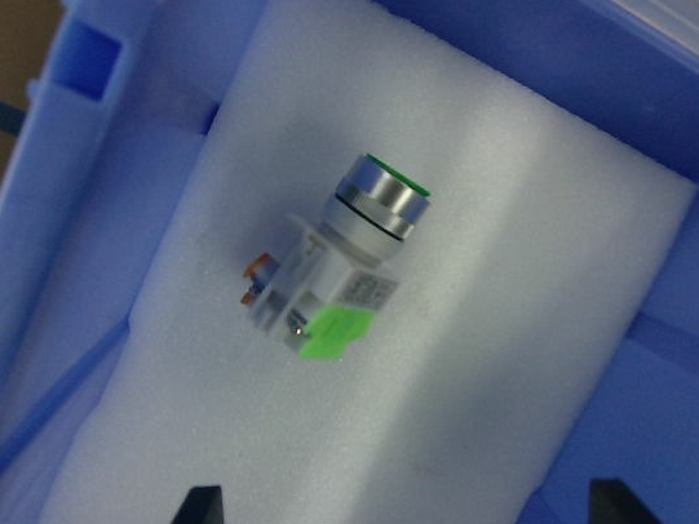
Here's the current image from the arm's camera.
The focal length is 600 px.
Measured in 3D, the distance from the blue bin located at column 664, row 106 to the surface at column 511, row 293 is 9.0 cm.
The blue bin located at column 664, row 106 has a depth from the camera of 20.8 cm.
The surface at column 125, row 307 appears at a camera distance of 22.3 cm.
